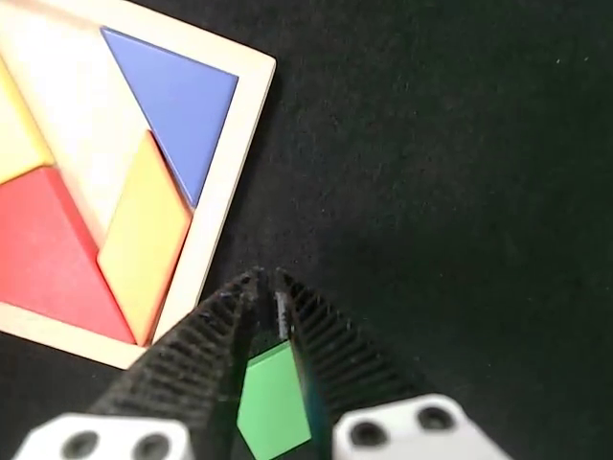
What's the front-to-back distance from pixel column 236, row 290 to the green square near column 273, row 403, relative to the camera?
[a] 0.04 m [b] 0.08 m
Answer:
a
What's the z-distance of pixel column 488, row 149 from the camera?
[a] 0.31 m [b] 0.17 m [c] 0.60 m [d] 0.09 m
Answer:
b
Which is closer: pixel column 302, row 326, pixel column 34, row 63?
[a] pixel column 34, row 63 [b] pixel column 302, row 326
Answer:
b
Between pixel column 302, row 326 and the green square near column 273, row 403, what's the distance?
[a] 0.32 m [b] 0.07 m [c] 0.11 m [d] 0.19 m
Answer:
b
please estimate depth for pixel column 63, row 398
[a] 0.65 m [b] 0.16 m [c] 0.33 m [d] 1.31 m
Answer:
b
